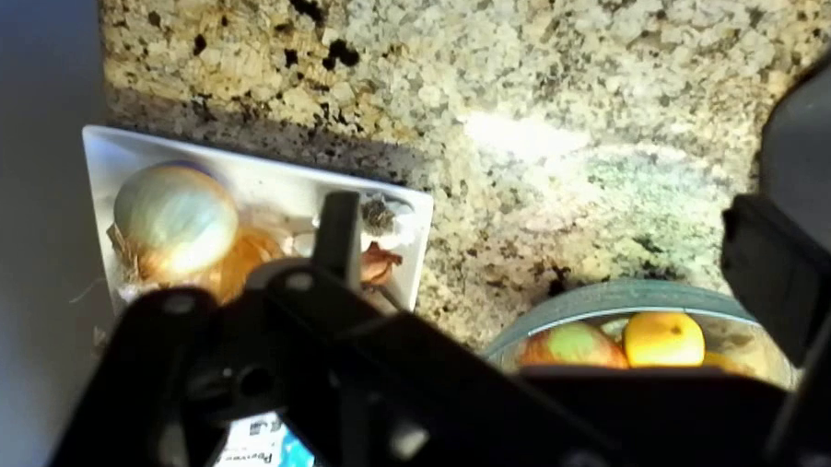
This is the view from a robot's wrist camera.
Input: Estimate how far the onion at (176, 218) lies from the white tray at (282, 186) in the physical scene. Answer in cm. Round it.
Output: 8 centimeters
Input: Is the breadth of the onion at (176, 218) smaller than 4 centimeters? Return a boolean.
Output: false
